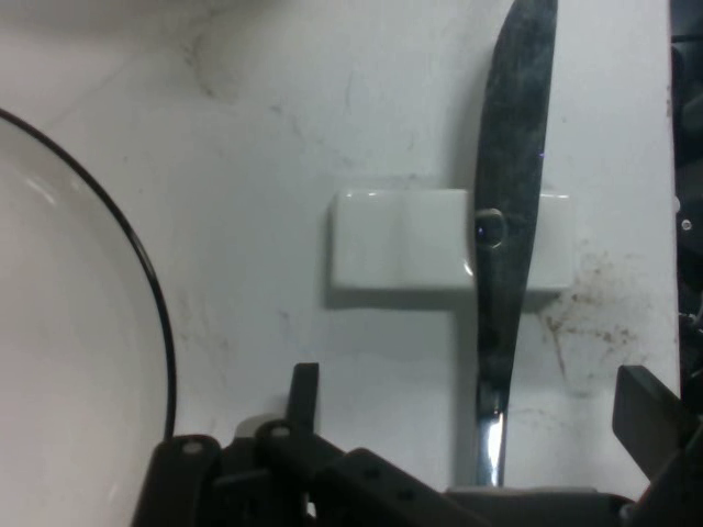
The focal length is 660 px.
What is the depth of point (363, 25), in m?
0.212
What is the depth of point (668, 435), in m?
0.138
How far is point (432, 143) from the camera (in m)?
0.209
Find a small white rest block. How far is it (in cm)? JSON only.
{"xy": [399, 240], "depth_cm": 19.4}
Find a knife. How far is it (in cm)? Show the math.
Pixel: (516, 103)
Endpoints: (473, 238), (532, 244)
Size in the image = √((532 - 473)² + (244 - 238)²) = 59 px
Real size ≈ 1.6 cm
Distance from the camera = focal length · real size / size in the image = 660 · 1.6 / 59 = 17.9 cm
